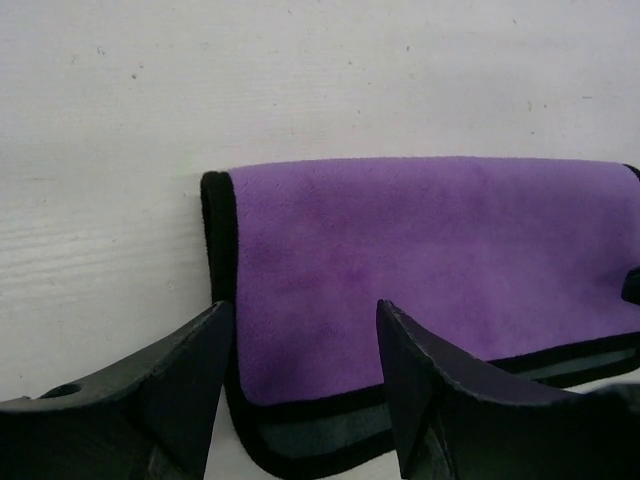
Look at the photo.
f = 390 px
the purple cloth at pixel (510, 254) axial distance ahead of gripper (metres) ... 0.071
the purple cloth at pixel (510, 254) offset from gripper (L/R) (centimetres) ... 12.1 to the right
